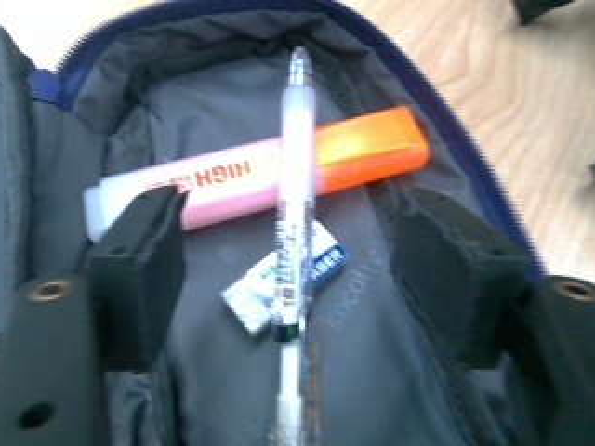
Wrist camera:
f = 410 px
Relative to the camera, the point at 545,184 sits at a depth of 0.183 meters.
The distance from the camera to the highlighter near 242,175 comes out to 0.137 meters.
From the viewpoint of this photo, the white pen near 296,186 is 0.133 meters away.
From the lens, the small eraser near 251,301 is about 0.133 meters away.
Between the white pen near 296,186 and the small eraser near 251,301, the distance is 0.041 meters.
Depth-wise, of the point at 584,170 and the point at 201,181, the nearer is the point at 201,181.
